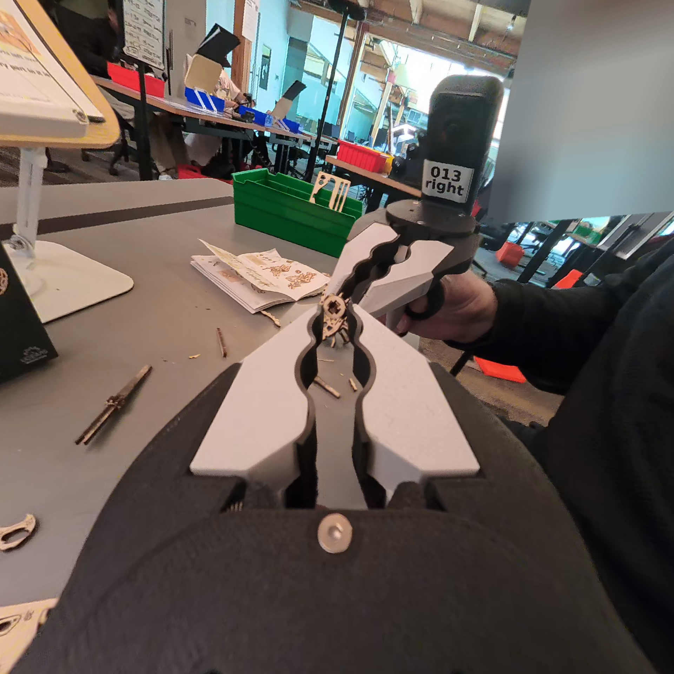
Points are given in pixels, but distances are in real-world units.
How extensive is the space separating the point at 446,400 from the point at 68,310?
39.7 cm

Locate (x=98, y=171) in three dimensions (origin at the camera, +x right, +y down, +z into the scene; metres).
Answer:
(-2.171, -1.512, 2.578)

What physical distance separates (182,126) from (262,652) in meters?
2.841

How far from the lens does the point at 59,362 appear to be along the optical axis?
0.261 meters

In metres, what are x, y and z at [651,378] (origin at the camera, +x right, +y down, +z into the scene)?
(0.221, 0.029, 0.199)

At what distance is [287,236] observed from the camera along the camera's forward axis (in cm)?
66.1

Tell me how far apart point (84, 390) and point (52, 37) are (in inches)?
14.86

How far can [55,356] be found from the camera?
255mm

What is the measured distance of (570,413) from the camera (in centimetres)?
25.3

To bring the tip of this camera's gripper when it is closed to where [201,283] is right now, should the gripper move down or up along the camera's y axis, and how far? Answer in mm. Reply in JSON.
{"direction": "up", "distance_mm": 66}

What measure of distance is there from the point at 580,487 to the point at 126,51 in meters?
2.022

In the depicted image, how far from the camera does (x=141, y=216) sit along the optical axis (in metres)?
0.552

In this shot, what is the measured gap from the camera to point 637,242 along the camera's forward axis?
5.086 ft

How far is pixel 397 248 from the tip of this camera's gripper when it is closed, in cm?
9.1

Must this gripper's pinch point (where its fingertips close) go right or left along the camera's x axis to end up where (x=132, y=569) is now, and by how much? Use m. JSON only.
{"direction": "left", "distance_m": 0.035}

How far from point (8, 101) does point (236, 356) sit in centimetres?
28.0

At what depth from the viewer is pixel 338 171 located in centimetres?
192.9

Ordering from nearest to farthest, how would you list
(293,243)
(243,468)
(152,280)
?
1. (243,468)
2. (152,280)
3. (293,243)

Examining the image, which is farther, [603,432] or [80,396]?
[80,396]

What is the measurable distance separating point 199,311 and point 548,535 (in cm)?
39.6

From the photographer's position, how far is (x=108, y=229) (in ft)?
1.563

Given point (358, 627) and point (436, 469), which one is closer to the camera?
point (358, 627)

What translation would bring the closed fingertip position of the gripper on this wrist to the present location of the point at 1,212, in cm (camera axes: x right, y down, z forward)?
(-50.4, -17.2, 27.3)

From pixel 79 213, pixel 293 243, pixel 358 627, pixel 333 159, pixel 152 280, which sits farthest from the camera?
pixel 333 159

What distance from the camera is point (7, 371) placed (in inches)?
8.99

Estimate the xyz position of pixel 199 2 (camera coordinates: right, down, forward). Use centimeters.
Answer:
(-235.1, -574.1, 485.1)

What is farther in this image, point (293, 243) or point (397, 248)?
point (293, 243)
